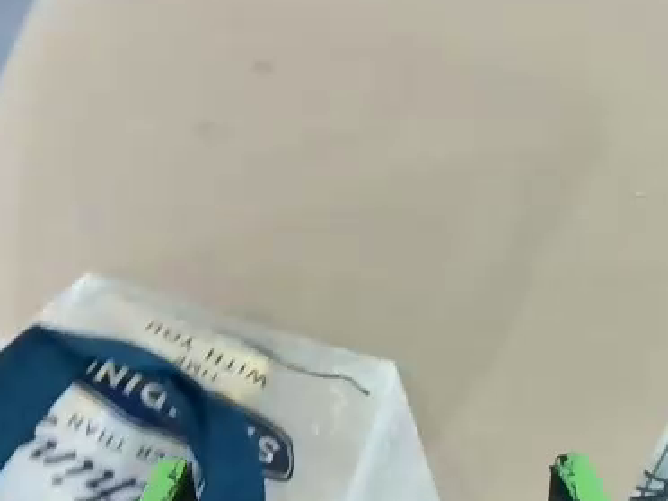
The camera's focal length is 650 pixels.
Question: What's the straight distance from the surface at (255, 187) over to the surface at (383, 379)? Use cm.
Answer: Around 16.5 centimeters

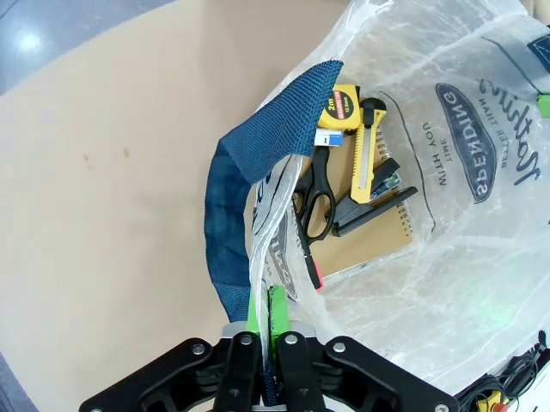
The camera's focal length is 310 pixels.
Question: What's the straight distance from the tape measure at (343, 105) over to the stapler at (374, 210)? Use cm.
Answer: Around 13.3 centimeters

